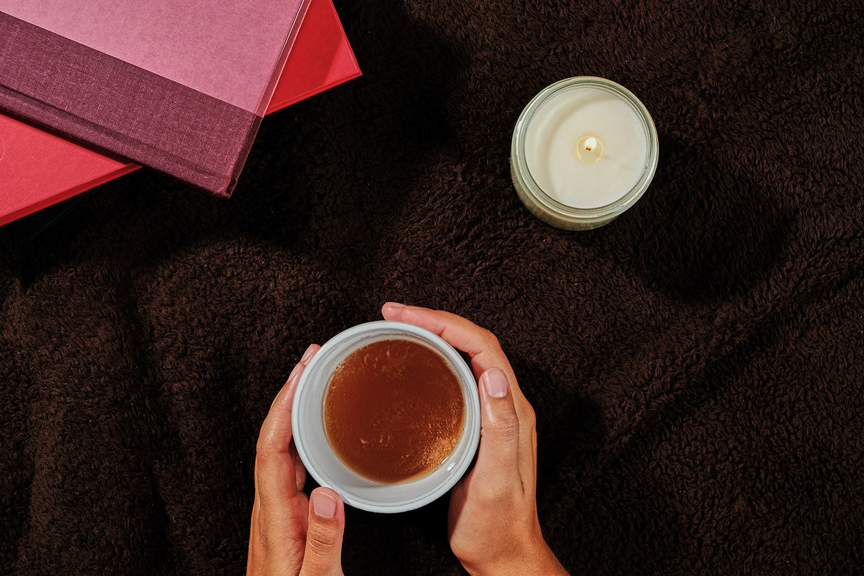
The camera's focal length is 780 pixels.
Measured in 3D, the distance from the candle glass jar at 554,205 to the white candle at 583,152 is 3.5 centimetres.
The real width of the candle glass jar is roughly 8.1 centimetres.
The white ceramic bowl measures 9.5 centimetres across.
The estimated width of the white candle at 583,152 is 8.1 centimetres.
